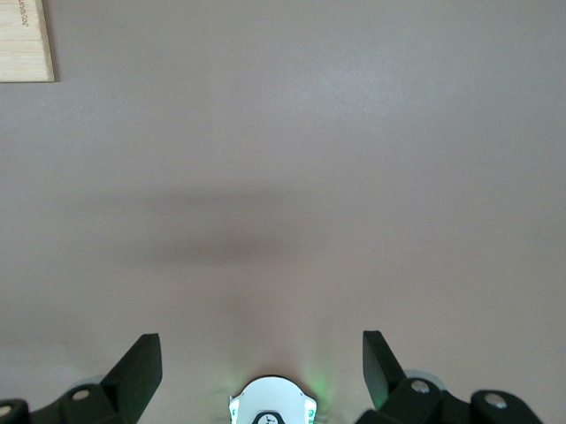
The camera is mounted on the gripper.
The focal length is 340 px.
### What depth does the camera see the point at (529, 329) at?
The point at (529, 329) is at a depth of 26.8in.

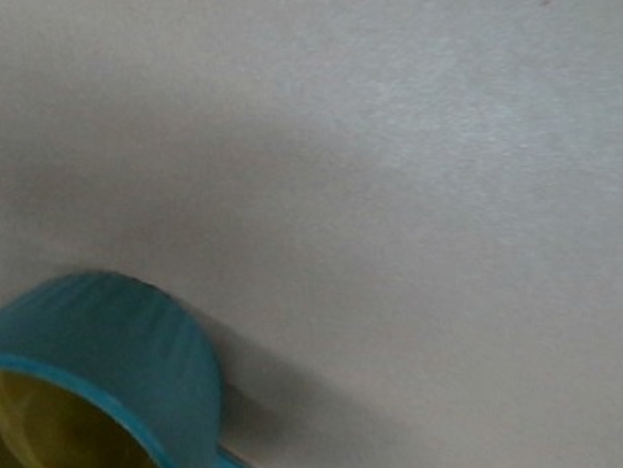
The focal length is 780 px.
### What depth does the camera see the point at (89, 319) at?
The point at (89, 319) is at a depth of 6.9in.

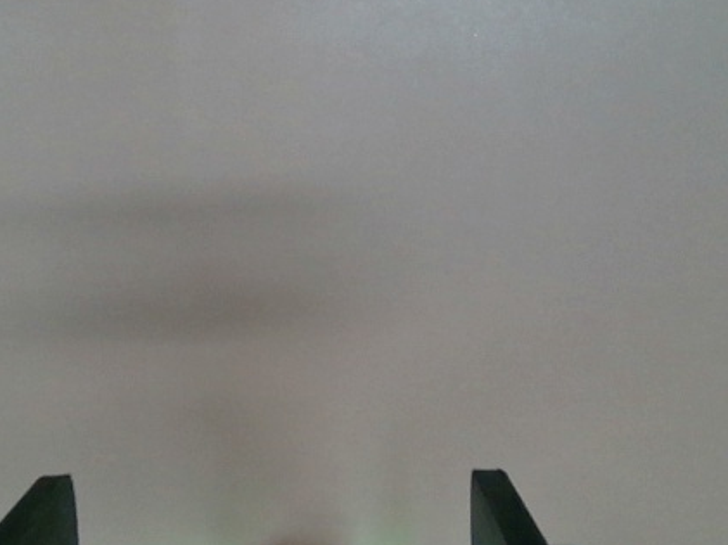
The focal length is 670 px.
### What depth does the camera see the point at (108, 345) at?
The point at (108, 345) is at a depth of 26.1in.

